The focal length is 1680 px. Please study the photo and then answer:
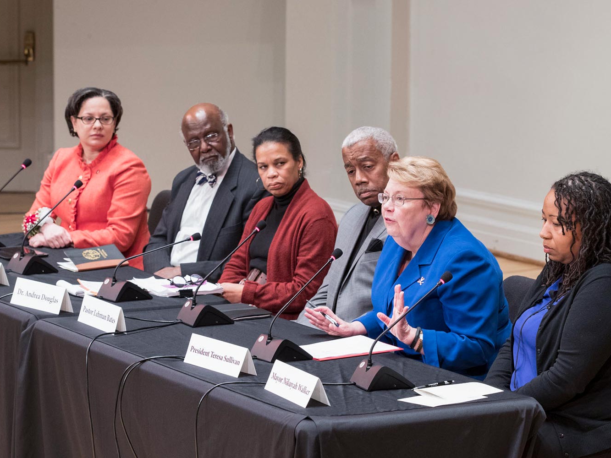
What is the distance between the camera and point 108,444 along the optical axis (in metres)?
4.23

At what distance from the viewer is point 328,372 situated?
12.6 feet

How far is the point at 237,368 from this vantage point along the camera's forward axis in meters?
3.75

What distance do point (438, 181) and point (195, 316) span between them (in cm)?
78

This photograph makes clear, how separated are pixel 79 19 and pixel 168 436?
11.2m

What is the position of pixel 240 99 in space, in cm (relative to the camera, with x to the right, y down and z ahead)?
(-58, -116, 1503)

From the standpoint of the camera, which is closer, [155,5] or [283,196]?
[283,196]

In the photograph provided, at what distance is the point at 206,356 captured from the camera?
12.8ft

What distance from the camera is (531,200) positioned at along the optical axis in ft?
35.9

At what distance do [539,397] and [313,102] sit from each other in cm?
926

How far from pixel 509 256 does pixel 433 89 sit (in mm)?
1762

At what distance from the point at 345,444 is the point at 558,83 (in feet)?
24.8

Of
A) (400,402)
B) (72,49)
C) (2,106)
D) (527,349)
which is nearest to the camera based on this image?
(400,402)

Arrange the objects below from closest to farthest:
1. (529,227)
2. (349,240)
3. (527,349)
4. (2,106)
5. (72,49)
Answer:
1. (527,349)
2. (349,240)
3. (529,227)
4. (72,49)
5. (2,106)

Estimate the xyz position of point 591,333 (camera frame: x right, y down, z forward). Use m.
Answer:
(0.65, 0.24, 3.82)

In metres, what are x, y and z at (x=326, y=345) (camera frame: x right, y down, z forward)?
(0.05, 0.30, 4.38)

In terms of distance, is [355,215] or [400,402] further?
[355,215]

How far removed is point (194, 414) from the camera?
12.0 feet

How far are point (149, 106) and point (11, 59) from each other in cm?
300

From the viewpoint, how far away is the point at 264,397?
3445 millimetres

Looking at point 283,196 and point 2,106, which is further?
point 2,106

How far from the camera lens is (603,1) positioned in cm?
966

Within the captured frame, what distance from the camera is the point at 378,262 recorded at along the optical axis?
5201mm
